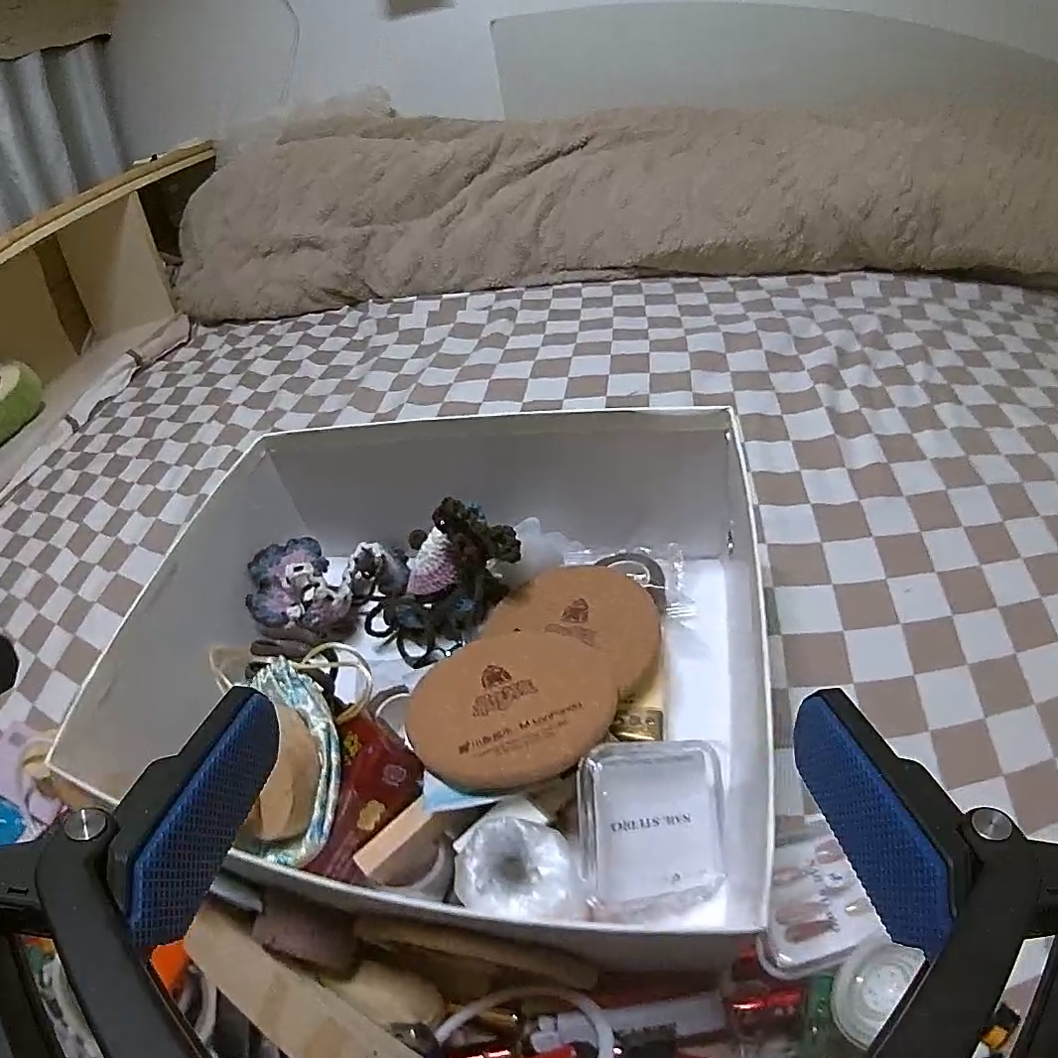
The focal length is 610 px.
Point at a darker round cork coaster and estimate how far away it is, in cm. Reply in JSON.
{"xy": [508, 714], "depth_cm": 25.7}
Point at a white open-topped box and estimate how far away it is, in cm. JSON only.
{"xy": [612, 476], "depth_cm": 35.8}
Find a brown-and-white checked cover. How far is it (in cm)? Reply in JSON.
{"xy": [1048, 521], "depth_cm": 34.9}
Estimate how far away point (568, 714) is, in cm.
25.1
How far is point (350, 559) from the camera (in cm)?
39.5
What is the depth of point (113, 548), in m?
0.492
